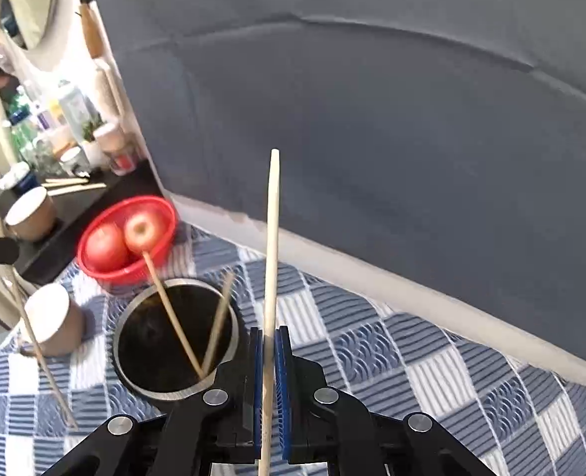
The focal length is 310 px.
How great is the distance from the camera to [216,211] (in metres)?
0.554

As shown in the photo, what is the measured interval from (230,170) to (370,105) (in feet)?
0.828

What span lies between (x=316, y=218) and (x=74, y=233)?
44.4cm

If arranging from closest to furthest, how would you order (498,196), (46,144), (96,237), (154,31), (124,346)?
(124,346)
(498,196)
(154,31)
(96,237)
(46,144)

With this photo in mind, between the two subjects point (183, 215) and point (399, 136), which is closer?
point (399, 136)

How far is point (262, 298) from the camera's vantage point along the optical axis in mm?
409

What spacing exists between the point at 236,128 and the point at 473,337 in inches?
16.64

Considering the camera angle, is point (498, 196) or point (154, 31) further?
point (154, 31)

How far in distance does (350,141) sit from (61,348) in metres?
0.464

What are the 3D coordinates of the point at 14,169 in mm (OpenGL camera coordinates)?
(-756, 214, -570)

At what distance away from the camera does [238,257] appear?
1.510ft

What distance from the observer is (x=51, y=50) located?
460mm

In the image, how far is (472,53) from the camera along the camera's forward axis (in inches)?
7.18

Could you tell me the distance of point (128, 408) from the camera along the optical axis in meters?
0.295

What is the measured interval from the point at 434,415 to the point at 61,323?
0.483m

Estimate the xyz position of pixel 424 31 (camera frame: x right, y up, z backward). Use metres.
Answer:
(0.112, 0.170, -0.193)

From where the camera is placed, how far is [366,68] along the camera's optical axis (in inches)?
9.67

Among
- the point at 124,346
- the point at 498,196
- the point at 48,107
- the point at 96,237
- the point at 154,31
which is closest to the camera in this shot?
the point at 124,346

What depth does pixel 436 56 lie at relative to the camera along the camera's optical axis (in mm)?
203

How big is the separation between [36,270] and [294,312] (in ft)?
1.543

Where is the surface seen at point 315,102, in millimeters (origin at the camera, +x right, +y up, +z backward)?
(26, 143, -302)

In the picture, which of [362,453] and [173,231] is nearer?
[362,453]

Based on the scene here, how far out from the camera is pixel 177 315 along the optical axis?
24.6cm
